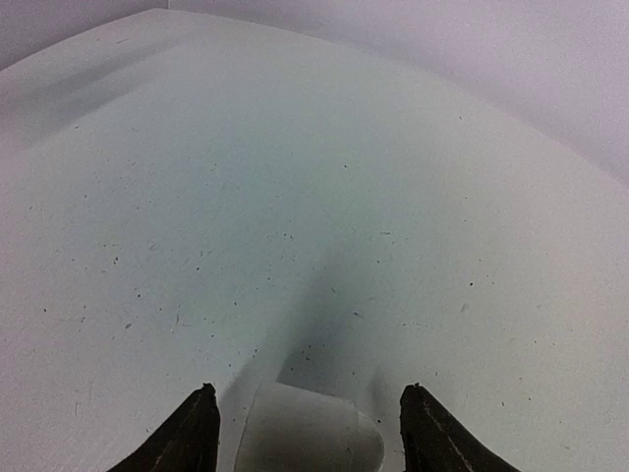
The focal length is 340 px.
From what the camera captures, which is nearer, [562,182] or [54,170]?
[54,170]

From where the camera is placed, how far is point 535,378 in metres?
0.155

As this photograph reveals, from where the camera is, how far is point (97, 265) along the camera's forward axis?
0.548 feet

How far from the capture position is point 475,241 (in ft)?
0.718

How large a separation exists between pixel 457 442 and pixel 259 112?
0.940 feet

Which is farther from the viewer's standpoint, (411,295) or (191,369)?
(411,295)

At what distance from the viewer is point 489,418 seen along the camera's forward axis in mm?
139

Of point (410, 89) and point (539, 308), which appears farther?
point (410, 89)

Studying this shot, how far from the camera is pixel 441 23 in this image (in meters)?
0.403

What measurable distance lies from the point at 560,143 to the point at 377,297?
460 mm

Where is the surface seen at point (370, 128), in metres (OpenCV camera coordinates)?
(0.057, -0.099, 0.295)

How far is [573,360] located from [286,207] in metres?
0.217

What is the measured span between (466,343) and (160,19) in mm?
663

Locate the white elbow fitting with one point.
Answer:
(300, 438)

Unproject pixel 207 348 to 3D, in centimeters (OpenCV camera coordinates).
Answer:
(-4.7, 5.2, 14.9)

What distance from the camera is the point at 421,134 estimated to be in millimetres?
304

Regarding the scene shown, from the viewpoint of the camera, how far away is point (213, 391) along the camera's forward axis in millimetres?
135

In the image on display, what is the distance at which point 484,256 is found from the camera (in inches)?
8.31
